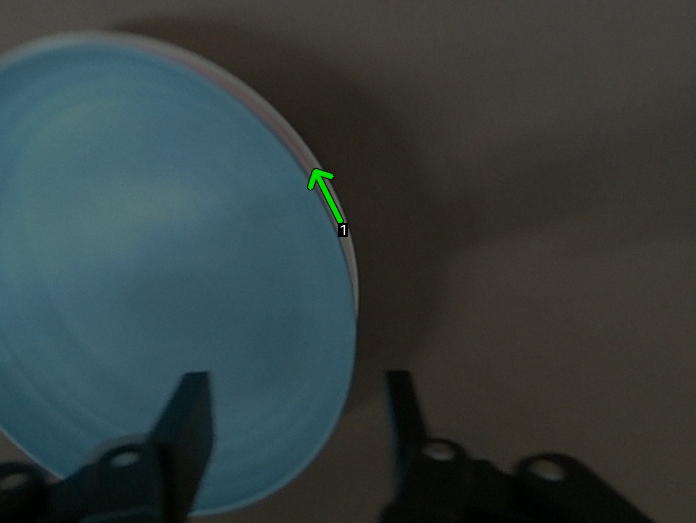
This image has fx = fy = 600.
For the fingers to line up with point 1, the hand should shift 0.4 cm to the right.
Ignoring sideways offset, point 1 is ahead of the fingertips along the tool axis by 4.7 cm.
